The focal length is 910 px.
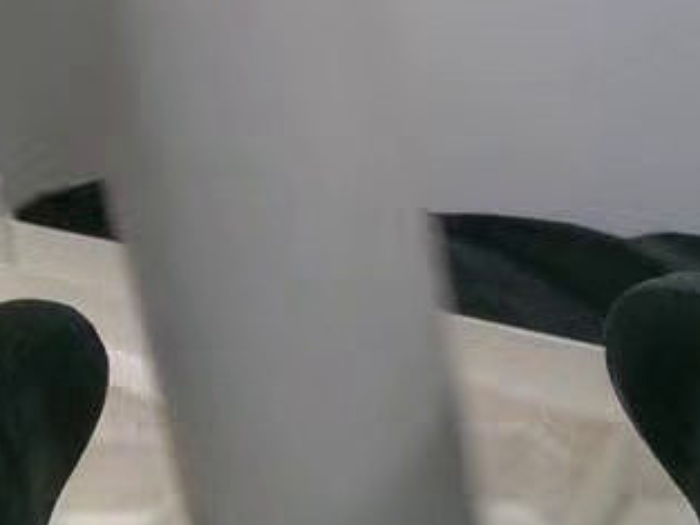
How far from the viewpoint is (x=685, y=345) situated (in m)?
0.090

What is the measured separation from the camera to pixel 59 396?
0.084 meters

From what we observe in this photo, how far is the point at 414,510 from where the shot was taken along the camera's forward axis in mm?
96

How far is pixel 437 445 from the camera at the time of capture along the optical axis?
9.8cm
